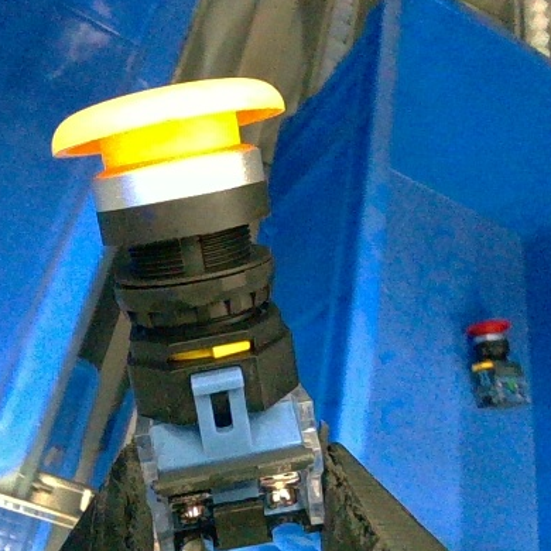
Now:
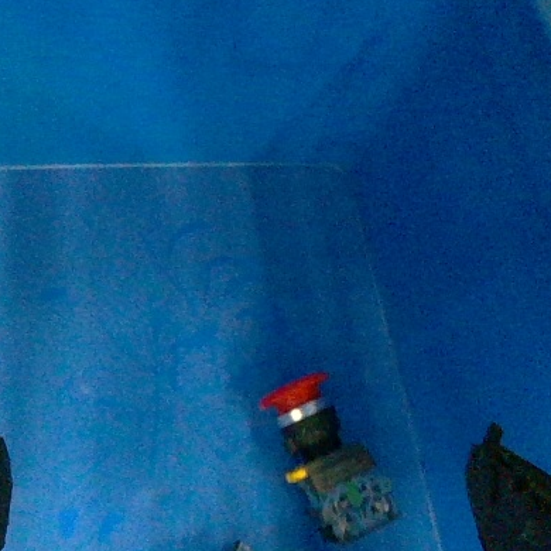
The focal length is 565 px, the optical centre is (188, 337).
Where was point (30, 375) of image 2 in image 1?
hidden
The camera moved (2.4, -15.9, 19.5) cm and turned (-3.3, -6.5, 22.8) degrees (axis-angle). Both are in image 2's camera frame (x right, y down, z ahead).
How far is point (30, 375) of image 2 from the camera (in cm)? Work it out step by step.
Same point in image 1: hidden, so can't triangulate
Estimated depth ≈ 30.0 cm
